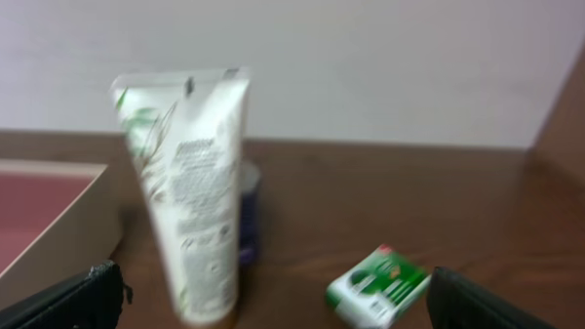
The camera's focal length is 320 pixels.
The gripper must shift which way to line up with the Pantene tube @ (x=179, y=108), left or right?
left
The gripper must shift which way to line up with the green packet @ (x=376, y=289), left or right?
right
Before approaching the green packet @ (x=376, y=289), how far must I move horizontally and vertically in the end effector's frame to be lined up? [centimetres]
right by 9.2 centimeters, then down by 13.6 centimeters
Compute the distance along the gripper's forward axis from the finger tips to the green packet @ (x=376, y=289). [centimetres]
roughly 13.9 centimeters
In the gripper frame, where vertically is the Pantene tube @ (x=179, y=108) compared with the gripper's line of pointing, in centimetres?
up by 3.1 centimeters
